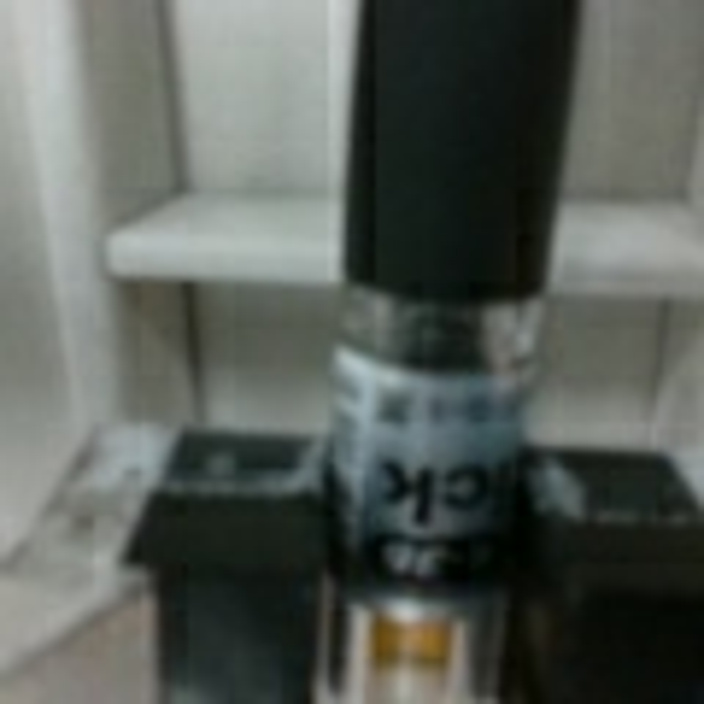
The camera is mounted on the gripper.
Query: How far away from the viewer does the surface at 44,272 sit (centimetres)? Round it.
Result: around 10 cm
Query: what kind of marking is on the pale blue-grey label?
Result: dark upside-down lettering
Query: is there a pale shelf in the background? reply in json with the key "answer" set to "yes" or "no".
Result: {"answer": "yes"}
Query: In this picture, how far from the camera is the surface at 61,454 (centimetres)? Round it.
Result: around 11 cm
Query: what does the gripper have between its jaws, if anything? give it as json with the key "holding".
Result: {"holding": "a bottle-like item with a black top"}
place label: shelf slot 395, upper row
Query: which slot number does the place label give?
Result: slot 395
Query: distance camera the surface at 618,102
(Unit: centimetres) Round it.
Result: around 8 cm
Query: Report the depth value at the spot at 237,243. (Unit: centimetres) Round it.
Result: around 8 cm
